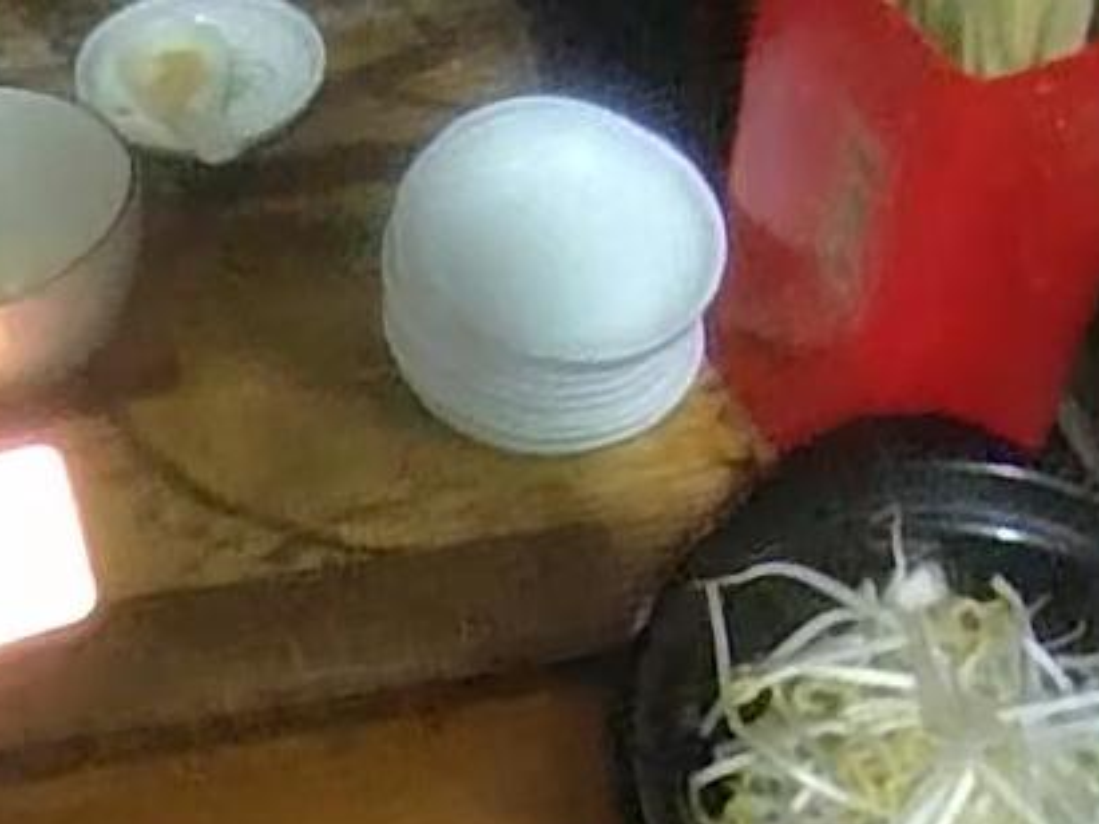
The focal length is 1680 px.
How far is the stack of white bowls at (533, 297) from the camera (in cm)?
52.1
